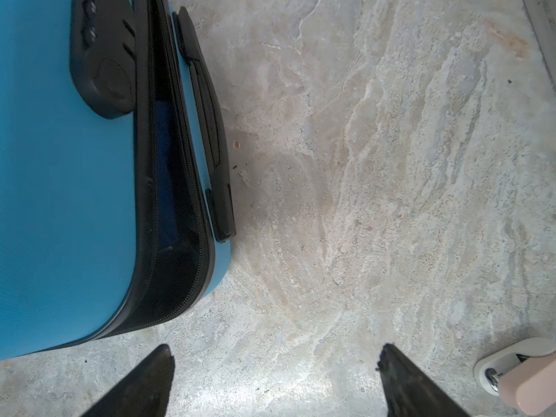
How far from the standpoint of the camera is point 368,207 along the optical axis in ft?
0.848

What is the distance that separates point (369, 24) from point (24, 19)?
320 millimetres

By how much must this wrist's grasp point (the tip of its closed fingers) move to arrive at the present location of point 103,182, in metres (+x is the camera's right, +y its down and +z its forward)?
(-0.085, -0.068, 0.026)

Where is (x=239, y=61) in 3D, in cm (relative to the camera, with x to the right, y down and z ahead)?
(-5.1, -17.7, 31.3)

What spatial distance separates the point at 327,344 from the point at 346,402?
5.4cm

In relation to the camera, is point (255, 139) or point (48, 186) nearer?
point (48, 186)

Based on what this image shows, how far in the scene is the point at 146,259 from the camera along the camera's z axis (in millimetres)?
131

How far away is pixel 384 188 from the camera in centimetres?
26.0

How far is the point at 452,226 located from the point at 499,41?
19.9 centimetres

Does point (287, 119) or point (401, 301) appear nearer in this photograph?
point (401, 301)

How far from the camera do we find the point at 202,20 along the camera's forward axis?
0.332m

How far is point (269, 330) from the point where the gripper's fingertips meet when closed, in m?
0.172

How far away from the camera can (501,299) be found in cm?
22.8

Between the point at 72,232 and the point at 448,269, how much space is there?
11.85 inches

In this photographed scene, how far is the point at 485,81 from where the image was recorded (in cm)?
26.7

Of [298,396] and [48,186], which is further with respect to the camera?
[298,396]

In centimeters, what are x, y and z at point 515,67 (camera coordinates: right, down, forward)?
(25.1, -13.9, 26.6)

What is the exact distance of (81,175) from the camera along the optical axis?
0.355 ft

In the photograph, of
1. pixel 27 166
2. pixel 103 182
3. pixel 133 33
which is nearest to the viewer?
pixel 27 166

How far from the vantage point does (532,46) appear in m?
0.267

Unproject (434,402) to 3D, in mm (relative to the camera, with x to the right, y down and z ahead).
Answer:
(42, 49, 62)

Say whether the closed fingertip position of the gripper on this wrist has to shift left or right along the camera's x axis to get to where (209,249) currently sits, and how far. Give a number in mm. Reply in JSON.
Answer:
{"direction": "left", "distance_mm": 48}

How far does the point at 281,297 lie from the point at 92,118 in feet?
0.701

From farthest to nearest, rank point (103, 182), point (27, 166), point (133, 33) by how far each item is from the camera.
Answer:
point (133, 33) → point (103, 182) → point (27, 166)

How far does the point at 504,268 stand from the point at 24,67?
0.371m

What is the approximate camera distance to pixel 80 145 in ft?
0.363

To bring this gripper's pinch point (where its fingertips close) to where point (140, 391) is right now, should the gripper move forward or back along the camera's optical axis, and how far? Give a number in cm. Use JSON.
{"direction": "back", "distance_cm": 2.5}
